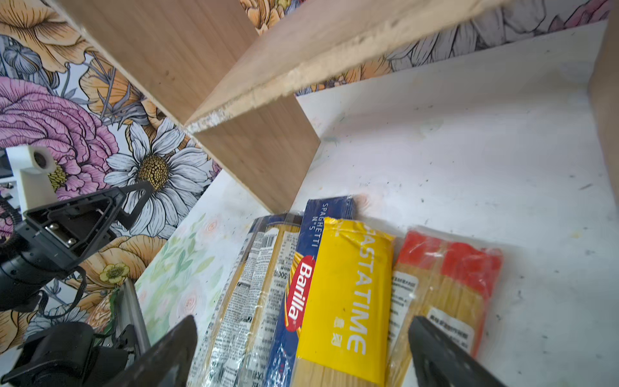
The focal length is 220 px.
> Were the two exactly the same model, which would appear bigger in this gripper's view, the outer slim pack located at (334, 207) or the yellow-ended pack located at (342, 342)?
the yellow-ended pack
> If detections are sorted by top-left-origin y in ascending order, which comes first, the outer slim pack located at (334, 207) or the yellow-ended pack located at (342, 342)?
the outer slim pack
